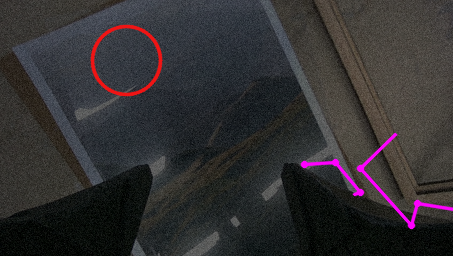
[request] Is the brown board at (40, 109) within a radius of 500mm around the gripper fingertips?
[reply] Yep.
